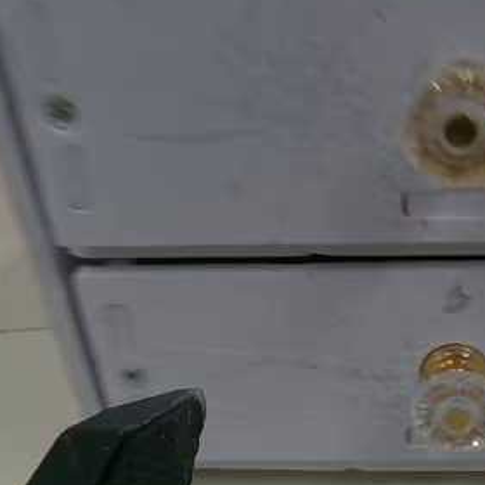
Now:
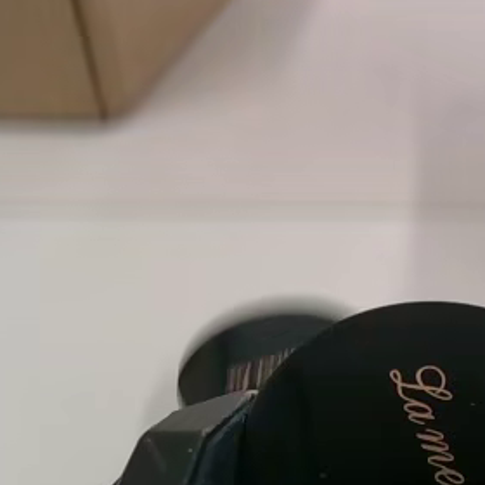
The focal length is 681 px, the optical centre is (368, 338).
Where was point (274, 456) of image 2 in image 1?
moved
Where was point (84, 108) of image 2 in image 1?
out of view
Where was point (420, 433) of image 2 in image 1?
moved
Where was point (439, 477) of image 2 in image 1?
moved
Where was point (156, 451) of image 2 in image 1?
on the gripper
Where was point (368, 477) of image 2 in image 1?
out of view
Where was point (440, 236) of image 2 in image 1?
out of view
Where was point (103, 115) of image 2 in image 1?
out of view
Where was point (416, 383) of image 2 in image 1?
out of view
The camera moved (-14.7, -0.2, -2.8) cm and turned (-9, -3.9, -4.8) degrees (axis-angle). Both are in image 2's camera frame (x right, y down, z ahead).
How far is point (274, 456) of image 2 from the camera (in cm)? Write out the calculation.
Same point in image 1: it moved, so can't triangulate
Estimated depth ~ 8.1 cm
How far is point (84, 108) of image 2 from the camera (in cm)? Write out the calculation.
Same point in image 1: out of view, so can't triangulate
Estimated depth ~ 32.8 cm
